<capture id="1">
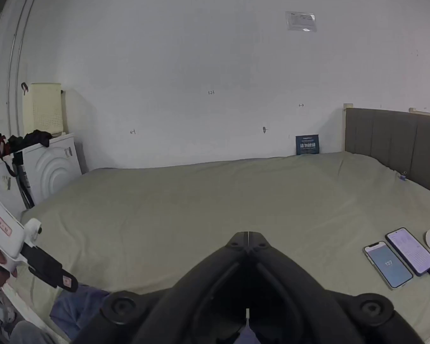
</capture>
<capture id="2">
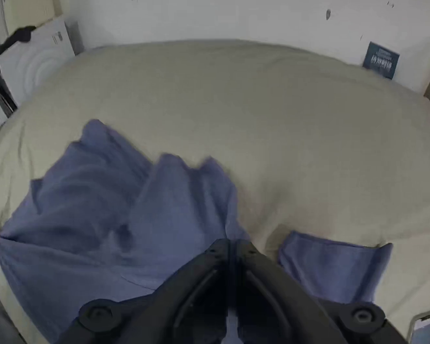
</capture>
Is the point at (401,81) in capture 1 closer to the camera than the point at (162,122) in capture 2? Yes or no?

No.

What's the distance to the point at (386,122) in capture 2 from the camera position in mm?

301mm.

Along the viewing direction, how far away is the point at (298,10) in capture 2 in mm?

511mm.

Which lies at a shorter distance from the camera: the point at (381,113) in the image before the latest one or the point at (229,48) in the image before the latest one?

The point at (381,113) in the image before the latest one.

